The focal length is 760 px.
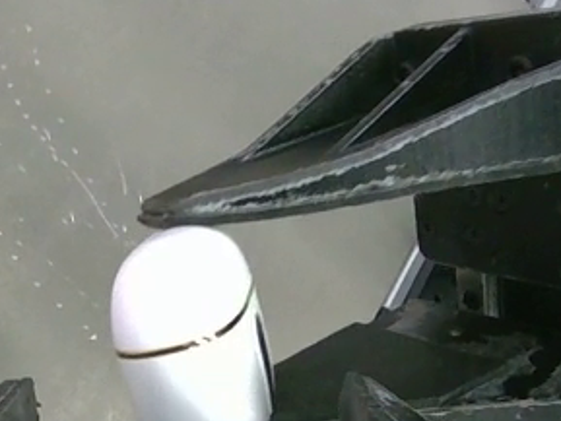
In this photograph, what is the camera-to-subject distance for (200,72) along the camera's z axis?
42.3 centimetres

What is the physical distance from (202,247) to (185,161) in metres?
0.28

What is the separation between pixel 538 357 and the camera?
17.0 cm

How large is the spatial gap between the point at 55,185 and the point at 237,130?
0.12 meters

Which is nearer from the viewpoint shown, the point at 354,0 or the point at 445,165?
the point at 445,165

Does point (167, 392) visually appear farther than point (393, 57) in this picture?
No

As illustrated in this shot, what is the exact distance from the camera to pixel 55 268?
0.34m

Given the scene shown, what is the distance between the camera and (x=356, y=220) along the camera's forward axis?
1.552ft

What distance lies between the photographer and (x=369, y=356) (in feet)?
0.58

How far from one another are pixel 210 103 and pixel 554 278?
27.5 cm

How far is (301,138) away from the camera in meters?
0.17

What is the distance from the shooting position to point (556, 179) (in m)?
0.17

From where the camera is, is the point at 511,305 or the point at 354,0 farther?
the point at 354,0

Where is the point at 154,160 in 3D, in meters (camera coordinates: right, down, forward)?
(-0.065, -0.026, 0.390)

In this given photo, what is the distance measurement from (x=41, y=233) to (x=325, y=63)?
0.740ft

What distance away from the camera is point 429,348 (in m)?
0.18

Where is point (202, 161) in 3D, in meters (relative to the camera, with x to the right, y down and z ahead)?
(-0.042, -0.025, 0.409)

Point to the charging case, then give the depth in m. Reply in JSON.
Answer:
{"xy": [187, 344], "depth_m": 0.119}
